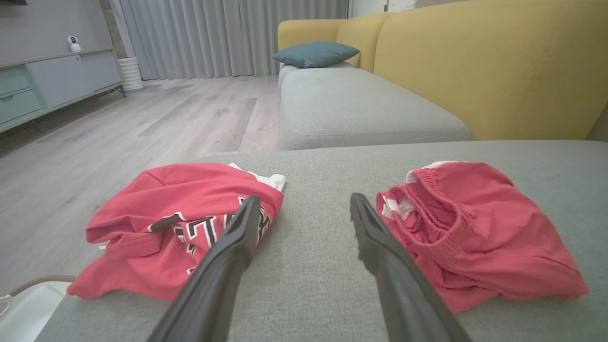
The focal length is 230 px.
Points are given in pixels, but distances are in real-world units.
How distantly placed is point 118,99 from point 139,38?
51.99 inches

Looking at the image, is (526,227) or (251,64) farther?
(251,64)

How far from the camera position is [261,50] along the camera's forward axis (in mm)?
3348

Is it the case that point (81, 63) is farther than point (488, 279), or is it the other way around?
point (81, 63)

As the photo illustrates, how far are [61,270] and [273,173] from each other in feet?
2.596

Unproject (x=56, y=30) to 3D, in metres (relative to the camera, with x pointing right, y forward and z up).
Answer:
(-2.286, 1.977, 1.397)

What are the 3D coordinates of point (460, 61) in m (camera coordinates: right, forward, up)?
(0.521, 0.753, 0.402)

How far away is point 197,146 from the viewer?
54.13 inches

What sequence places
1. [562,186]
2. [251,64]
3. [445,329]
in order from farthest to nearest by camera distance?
[251,64]
[562,186]
[445,329]

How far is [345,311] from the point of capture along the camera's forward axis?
19.6 cm

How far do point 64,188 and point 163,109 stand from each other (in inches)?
49.86

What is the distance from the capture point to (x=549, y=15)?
494 mm

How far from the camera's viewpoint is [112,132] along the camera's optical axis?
1602mm

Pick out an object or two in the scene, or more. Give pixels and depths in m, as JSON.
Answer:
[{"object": "pale wood-plank floor", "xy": [142, 123], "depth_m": 1.747}]

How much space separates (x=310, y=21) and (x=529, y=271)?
3019 mm

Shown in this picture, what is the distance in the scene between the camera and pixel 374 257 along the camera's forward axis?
7.8 cm

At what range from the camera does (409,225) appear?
0.797ft

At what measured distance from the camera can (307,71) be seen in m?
1.359
